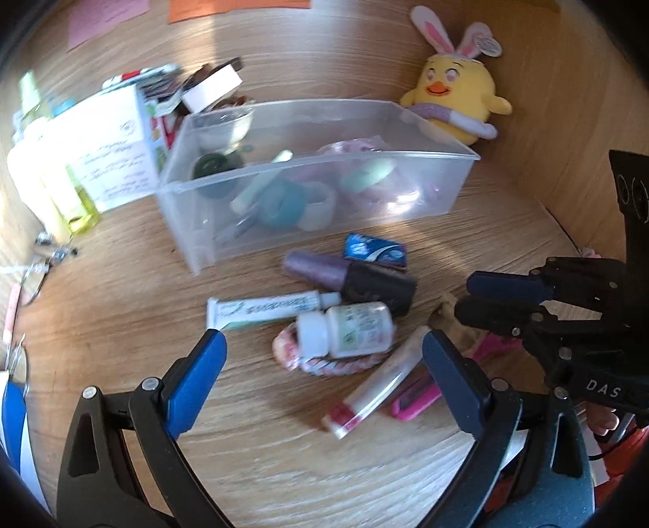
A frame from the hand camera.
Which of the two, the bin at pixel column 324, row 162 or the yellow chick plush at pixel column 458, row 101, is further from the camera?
yellow chick plush

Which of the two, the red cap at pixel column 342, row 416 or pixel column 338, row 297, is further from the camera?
pixel column 338, row 297

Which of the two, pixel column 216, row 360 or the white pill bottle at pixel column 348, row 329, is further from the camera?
white pill bottle at pixel column 348, row 329

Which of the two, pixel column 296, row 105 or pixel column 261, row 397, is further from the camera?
pixel column 296, row 105

